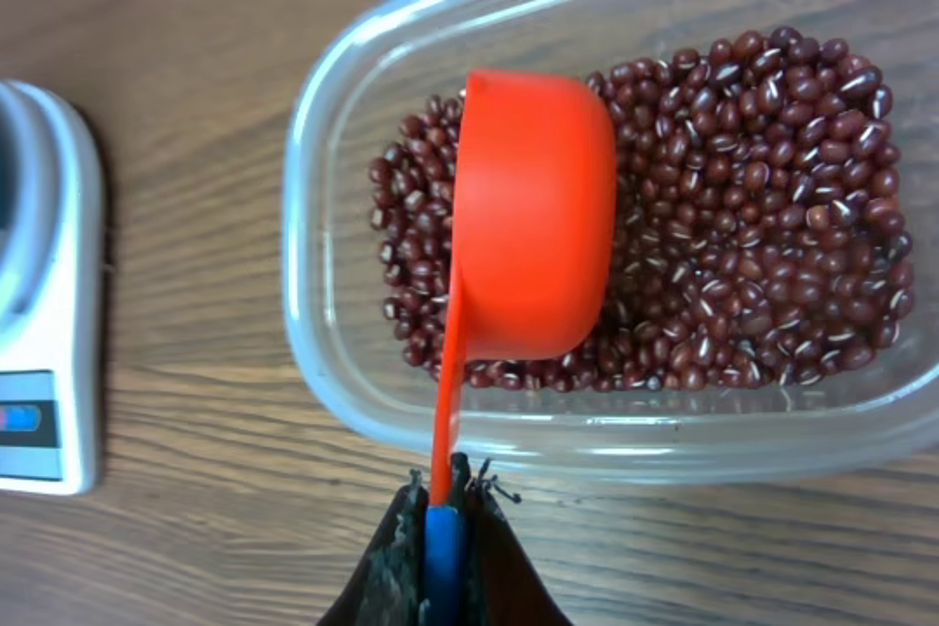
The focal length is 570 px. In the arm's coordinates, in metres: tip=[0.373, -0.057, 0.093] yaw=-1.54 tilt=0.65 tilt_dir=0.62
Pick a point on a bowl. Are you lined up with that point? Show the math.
Bowl: pixel (715, 435)
Going straight down, the gripper lands at: (581, 444)
Gap right in the picture ≈ 0.040 m
Gap up in the picture ≈ 0.013 m
Picture right, in the arm's axes = (cos(yaw), sin(yaw)) = (cos(-1.54), sin(-1.54)) = (0.031, -1.000)
Picture up, in the arm's axes = (-sin(yaw), cos(yaw)) = (1.000, 0.031)
Move = gap right · picture right + gap up · picture up = 0.040 · (0.031, -1.000) + 0.013 · (1.000, 0.031) = (0.014, -0.040) m
Target = tip + move = (0.373, -0.057) + (0.014, -0.040) = (0.387, -0.097) m
Distance to move = √(0.014² + (-0.040)²) = 0.042 m
Lined up (within 0.02 m)? 0.042 ≥ 0.02, so no
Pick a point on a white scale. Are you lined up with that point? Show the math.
White scale: pixel (4, 367)
Going straight down, the gripper lands at: (581, 444)
Gap right in the picture ≈ -0.295 m
Gap up in the picture ≈ 0.024 m
Picture right, in the arm's axes = (cos(yaw), sin(yaw)) = (cos(-1.54), sin(-1.54)) = (0.031, -1.000)
Picture up, in the arm's axes = (-sin(yaw), cos(yaw)) = (1.000, 0.031)
Move = gap right · picture right + gap up · picture up = -0.295 · (0.031, -1.000) + 0.024 · (1.000, 0.031) = (0.015, 0.296) m
Target = tip + move = (0.373, -0.057) + (0.015, 0.296) = (0.388, 0.239) m
Distance to move = √(0.015² + 0.296²) = 0.296 m
Lined up (within 0.02 m)? 0.296 ≥ 0.02, so no
